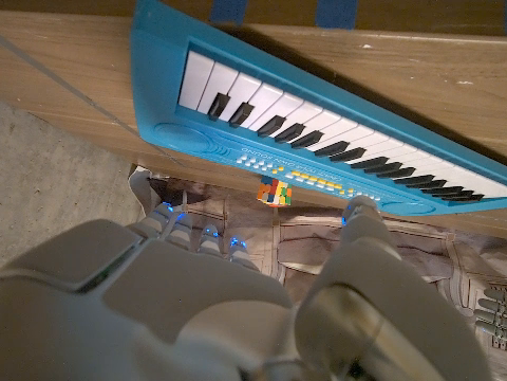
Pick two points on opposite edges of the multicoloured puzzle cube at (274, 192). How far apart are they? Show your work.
Actual span ≈ 7.5 cm
Edges: (259, 188), (290, 196)
Span in the image = √((290 - 259)² + (196 - 188)²) = 32 px
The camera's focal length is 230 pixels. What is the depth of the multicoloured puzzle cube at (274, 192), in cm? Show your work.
Depth = focal length · actual span / span in the image = 230 · 7.5 / 32 = 53.9 cm
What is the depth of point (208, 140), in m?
0.236
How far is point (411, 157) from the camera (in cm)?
21.3
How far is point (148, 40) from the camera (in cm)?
13.8
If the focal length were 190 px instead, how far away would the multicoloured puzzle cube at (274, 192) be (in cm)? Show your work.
Depth = focal length · actual span / span in the image = 190 · 7.5 / 32 = 44.5 cm
